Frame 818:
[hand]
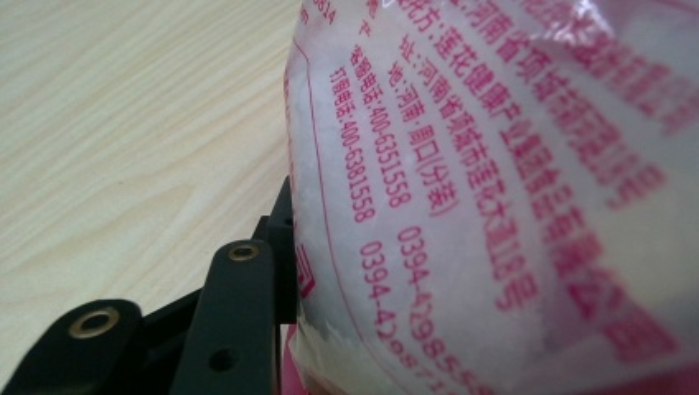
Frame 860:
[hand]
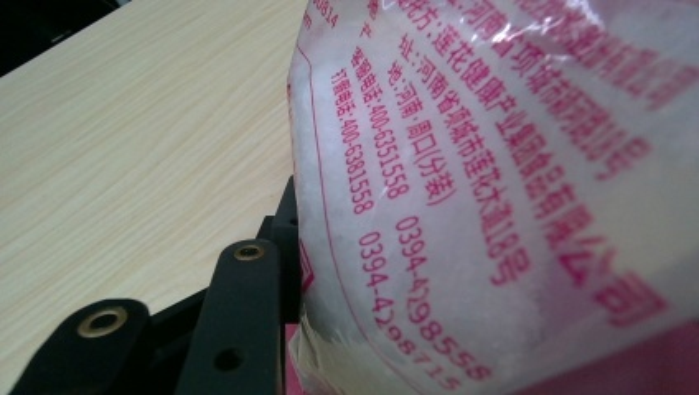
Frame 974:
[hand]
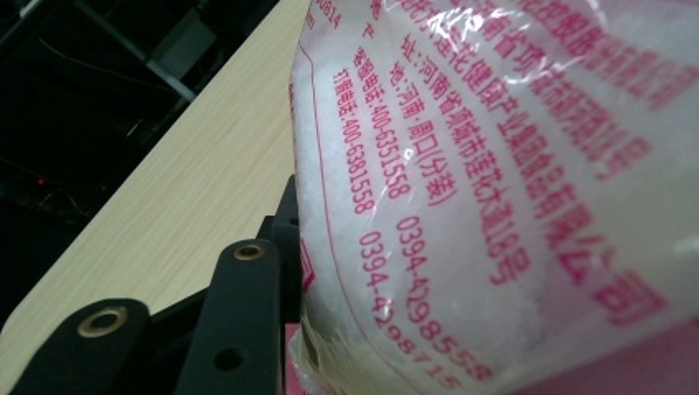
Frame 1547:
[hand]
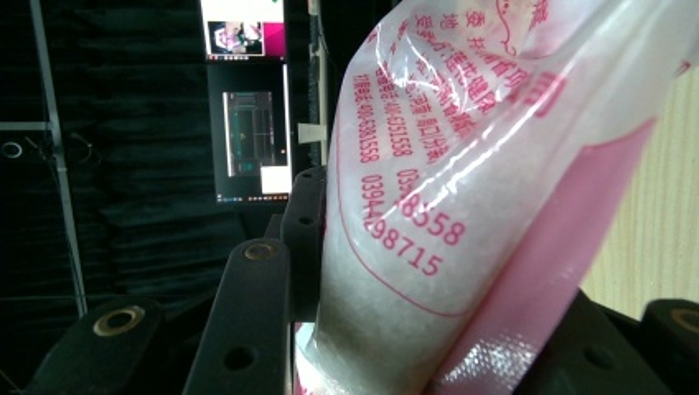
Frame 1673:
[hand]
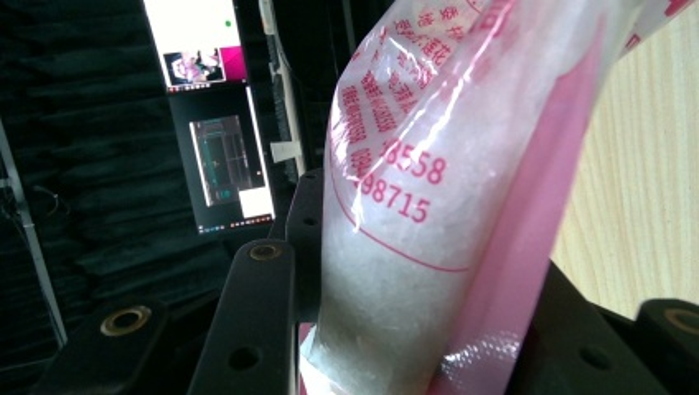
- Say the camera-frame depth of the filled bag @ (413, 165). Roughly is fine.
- Roughly 64 mm.
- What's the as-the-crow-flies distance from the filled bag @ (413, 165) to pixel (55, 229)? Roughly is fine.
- It's about 2887 mm.
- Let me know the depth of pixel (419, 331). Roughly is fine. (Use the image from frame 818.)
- Roughly 58 mm from the viewpoint.
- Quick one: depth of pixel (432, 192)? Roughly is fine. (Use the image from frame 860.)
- The depth is 63 mm.
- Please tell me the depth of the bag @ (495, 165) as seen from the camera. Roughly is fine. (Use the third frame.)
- I'd estimate 60 mm.
